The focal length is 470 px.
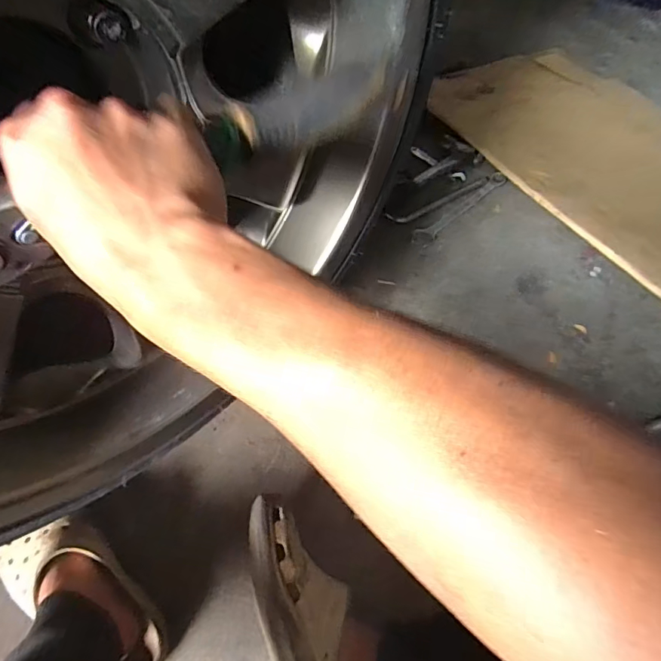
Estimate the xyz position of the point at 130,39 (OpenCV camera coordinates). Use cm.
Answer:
(-11.8, -17.2, 27.8)

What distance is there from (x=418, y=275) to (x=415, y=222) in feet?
0.540

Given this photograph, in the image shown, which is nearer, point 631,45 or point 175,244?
point 175,244

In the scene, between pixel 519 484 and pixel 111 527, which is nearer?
pixel 519 484

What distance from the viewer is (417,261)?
865 mm

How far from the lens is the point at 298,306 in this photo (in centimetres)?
14.0

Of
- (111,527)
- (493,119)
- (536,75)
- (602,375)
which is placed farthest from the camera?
(536,75)

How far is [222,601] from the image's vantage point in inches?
21.36

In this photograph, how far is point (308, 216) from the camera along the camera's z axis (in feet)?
1.471

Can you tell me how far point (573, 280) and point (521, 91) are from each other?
623mm

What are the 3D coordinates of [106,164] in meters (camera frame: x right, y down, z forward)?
(-0.081, -0.060, 0.171)

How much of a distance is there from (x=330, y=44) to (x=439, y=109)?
92.0cm

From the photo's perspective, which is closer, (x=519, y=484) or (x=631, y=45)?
(x=519, y=484)

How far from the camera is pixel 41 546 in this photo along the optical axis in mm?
522

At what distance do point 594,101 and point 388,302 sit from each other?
0.919 m

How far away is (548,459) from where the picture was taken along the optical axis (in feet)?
0.337

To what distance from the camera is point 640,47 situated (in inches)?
61.57

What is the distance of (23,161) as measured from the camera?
6.99 inches

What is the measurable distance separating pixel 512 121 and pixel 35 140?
1225 mm

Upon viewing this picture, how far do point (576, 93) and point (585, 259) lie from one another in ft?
2.041

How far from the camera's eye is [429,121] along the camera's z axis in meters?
1.091

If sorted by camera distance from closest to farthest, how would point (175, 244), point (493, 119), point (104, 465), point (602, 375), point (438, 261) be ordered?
point (175, 244) < point (104, 465) < point (602, 375) < point (438, 261) < point (493, 119)

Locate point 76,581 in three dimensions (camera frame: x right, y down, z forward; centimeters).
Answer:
(-26.2, 25.9, 48.6)
